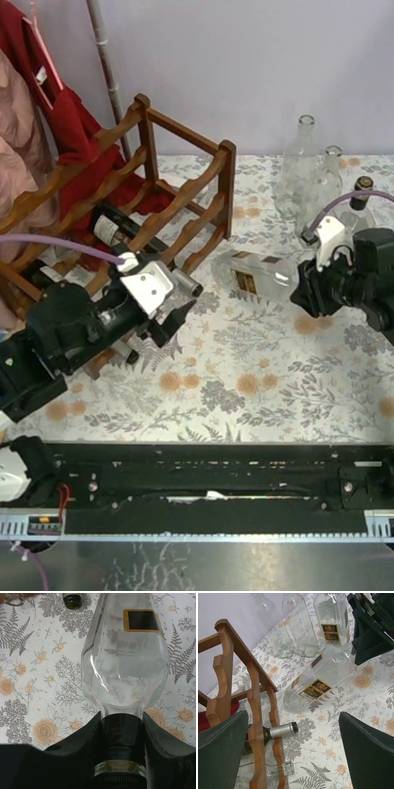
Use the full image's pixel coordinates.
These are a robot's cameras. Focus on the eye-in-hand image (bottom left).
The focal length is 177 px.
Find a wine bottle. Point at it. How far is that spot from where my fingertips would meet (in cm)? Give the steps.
Where the fingertips would meet: at (122, 714), depth ≈ 14.9 cm
Wine bottle: at (126, 671), depth ≈ 12.5 cm
Forward = object depth − fingertip depth = 12.5 − 14.9 = -2.4 cm
Right of the fingertips ≈ 0.3 cm
Down from the fingertips ≈ -3.4 cm
Distance = √(forward² + right² + down²) = √((-2.4)² + 0.3² + (-3.4)²) = 4.2 cm
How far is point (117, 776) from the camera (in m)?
0.09
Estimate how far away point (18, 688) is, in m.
0.30
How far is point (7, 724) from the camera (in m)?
0.30
